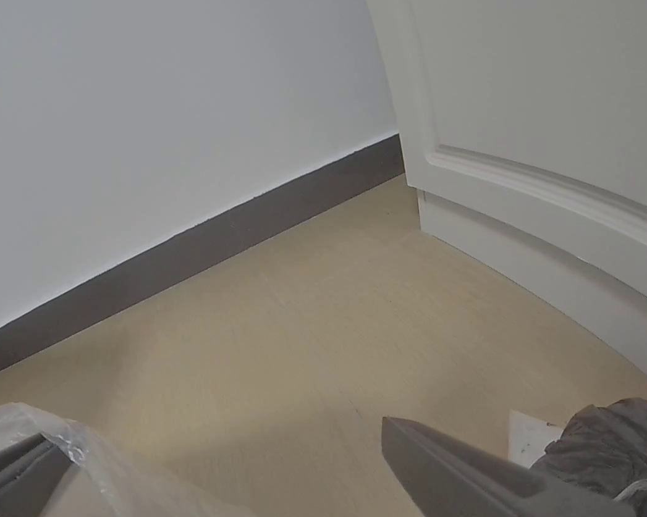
the surface at x=228, y=479 camera range:
265 mm
distant one of the surface at x=44, y=236, the surface at x=400, y=201:
the surface at x=400, y=201
the surface at x=34, y=377 distance from viewpoint:
420 mm
more remote of the surface at x=358, y=91 and the surface at x=410, y=402:
the surface at x=358, y=91
spatial distance the surface at x=358, y=91 to the surface at x=34, y=377:
858 mm
the surface at x=410, y=402 distance from the surface at x=403, y=499:
95 mm
